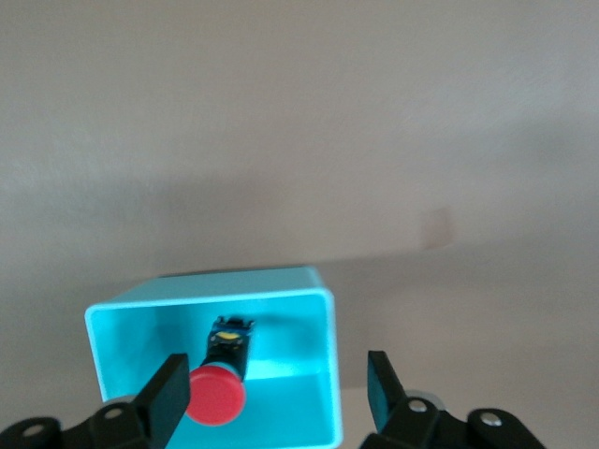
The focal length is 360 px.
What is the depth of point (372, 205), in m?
0.27
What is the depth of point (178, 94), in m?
0.26
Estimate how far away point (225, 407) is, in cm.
21.6
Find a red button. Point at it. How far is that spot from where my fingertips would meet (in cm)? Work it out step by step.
Where the fingertips would meet: pixel (279, 365), depth ≈ 16.4 cm
Red button: pixel (217, 401), depth ≈ 21.5 cm
Forward = object depth - fingertip depth = 21.5 - 16.4 = 5.1 cm
Right of the fingertips ≈ -4.0 cm
Down from the fingertips ≈ 4.1 cm
Distance = sqrt(forward^2 + right^2 + down^2) = sqrt(5.1^2 + (-4.0)^2 + 4.1^2) = 7.7 cm
